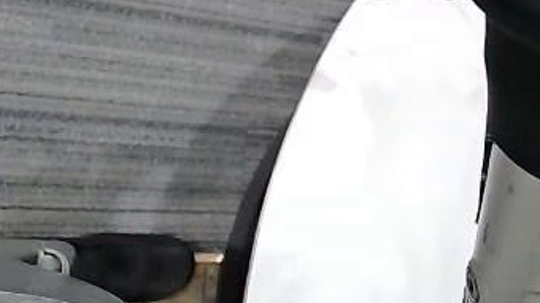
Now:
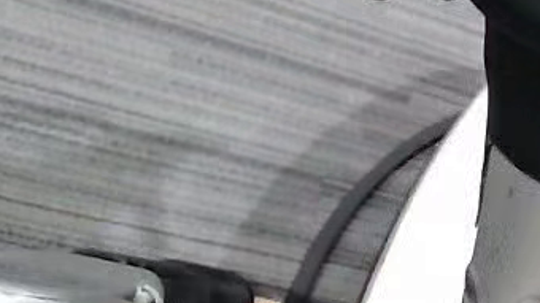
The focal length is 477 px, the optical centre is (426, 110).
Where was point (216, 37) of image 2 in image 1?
[101, 3]
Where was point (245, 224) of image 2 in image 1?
[171, 187]
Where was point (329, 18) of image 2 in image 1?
out of view
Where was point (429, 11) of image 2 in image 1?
out of view
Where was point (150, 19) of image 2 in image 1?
out of view
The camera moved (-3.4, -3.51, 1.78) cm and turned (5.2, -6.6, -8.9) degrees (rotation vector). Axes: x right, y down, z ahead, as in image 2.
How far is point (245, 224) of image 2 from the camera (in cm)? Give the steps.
Match in image 1: (171, 187)
Lens distortion: small
With the camera's turn undone = (171, 187) rotated by (-5.2, 6.6, 8.9) degrees = (223, 192)
Shift in y = 192 - 224 = -32 px
Pixels from centre = 192 - 110 = 82 px
Depth = (focal length * move down - pixels from centre * move ahead) / shift = (477 * (-3.51) - 82 * 1.78) / (-32) = (-1674.27 - 145.96) / (-32) = -1820.23 / (-32) = 56.9 cm
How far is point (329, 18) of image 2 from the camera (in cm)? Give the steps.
Match in image 1: out of view, so can't triangulate
Depth by eye ~ 67.5 cm
